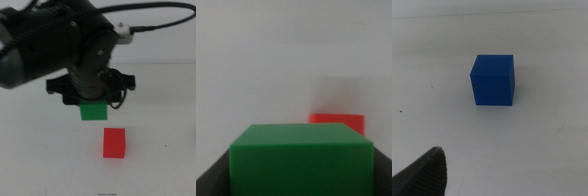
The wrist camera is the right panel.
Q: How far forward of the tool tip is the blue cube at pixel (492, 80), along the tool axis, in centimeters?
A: 20.0
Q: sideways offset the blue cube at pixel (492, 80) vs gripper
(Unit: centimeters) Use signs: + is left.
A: 2.6
